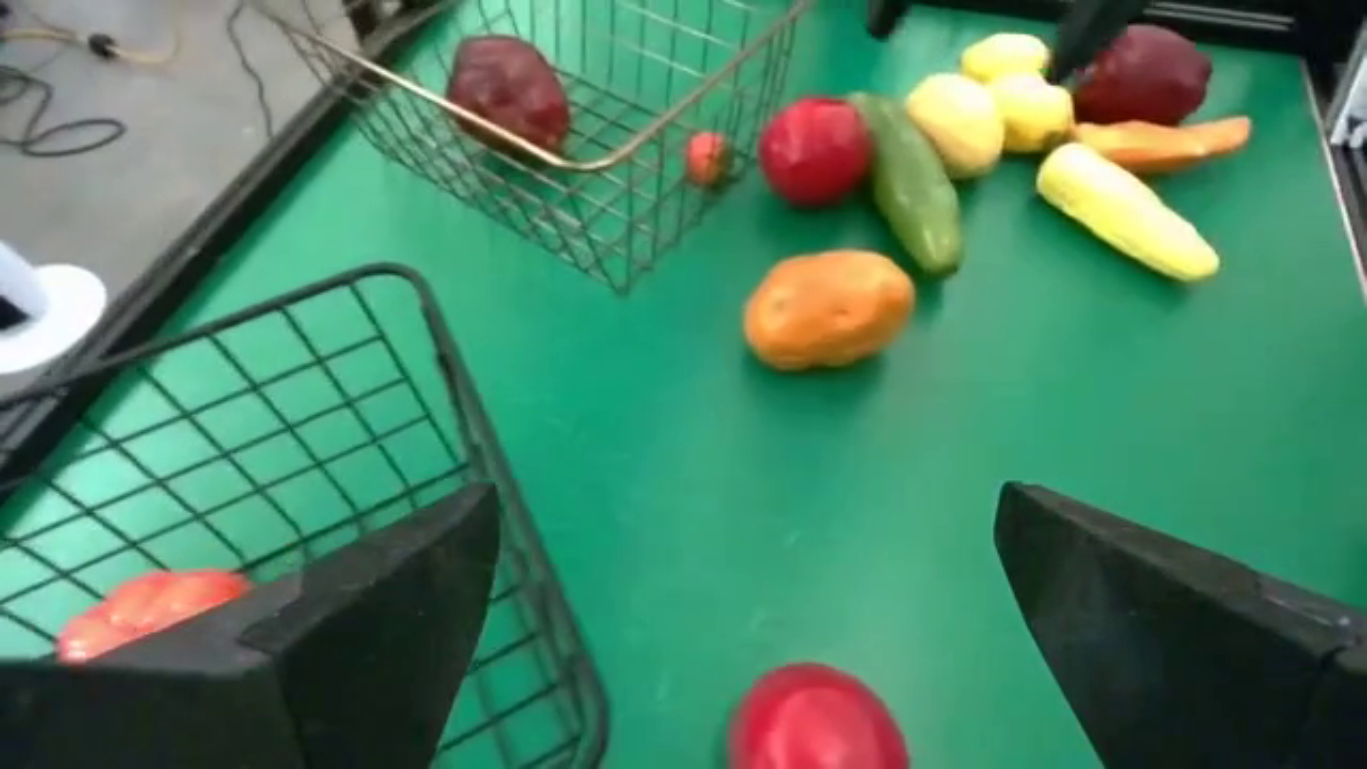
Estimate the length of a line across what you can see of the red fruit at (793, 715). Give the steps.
Real span ≈ 5.9 cm
Opposite edges: (735, 715), (889, 715)
Span in pixels = 889 - 735 = 154 px
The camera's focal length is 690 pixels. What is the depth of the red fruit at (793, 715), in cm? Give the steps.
Distance = focal length · real span / span in pixels = 690 · 5.9 / 154 = 26.4 cm
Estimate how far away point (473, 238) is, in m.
0.468
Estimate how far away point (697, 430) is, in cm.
38.6
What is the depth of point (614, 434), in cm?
38.5
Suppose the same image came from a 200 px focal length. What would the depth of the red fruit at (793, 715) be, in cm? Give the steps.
Distance = focal length · real span / span in pixels = 200 · 5.9 / 154 = 7.7 cm
